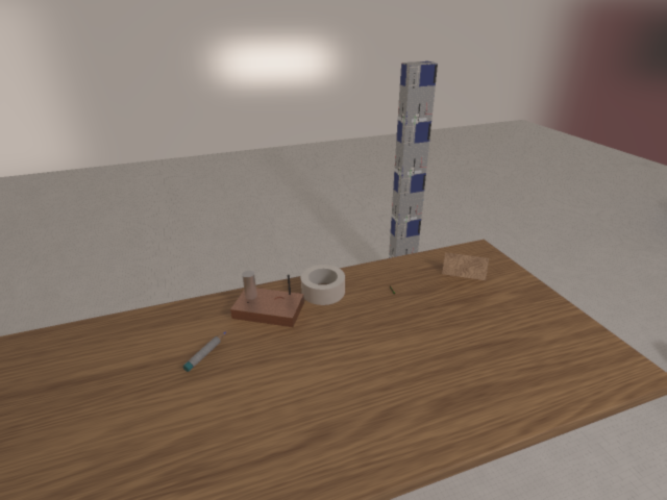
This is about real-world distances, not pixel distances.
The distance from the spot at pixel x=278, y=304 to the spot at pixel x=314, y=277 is 0.144 m.
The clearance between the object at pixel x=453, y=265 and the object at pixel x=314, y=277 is 0.281 m.
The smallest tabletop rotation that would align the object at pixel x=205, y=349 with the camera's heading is 28°.
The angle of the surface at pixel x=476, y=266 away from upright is 28°.
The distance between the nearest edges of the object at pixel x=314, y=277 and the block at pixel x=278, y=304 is 0.010 m.
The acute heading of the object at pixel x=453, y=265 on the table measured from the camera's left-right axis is 17°.
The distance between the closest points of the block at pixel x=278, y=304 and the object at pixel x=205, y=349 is 0.056 m.
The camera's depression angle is 30°.
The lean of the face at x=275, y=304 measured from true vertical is 85°.
